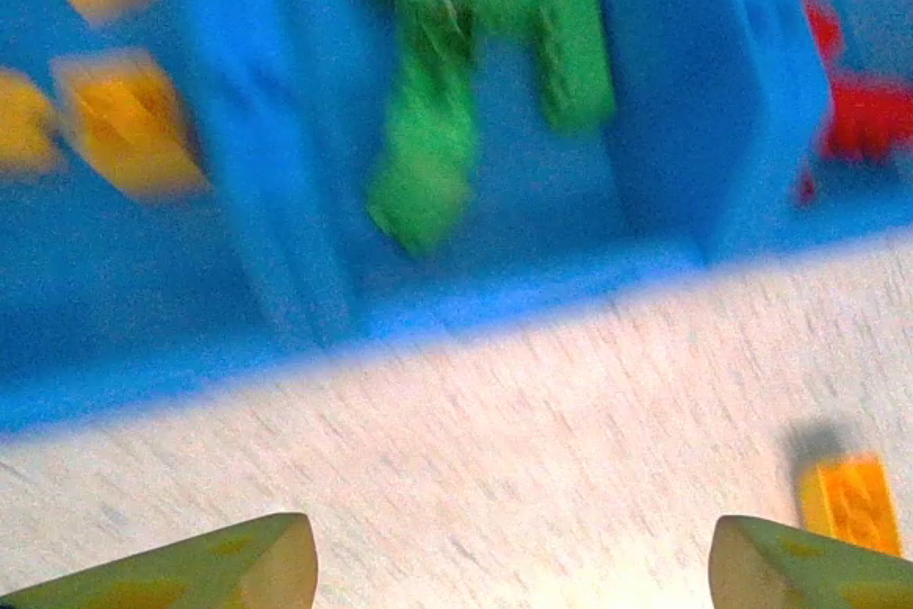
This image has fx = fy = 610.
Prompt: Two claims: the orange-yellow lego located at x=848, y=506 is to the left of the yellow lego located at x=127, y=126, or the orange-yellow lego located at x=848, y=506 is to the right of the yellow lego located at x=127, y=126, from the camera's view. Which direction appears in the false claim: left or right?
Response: Left

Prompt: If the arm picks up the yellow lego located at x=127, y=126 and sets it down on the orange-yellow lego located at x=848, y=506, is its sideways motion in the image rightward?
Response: Yes

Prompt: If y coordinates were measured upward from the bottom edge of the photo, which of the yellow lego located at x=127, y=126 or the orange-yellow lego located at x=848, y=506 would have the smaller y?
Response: The orange-yellow lego

